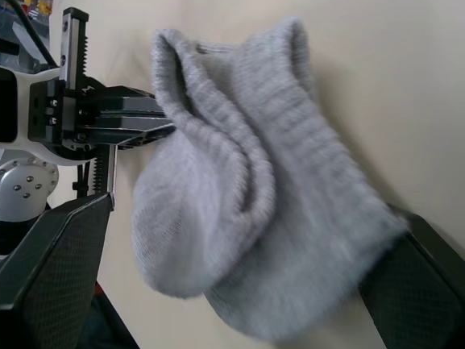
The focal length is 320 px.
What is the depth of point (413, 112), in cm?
8.0
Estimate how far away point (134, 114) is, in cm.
16.2
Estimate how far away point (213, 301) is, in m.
0.094
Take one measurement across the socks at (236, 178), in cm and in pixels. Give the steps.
Actual size ≈ 9.4 cm
Endpoints: (159, 32), (312, 321)
Apparent size = √((312 − 159)² + (321 − 32)²) = 327 px
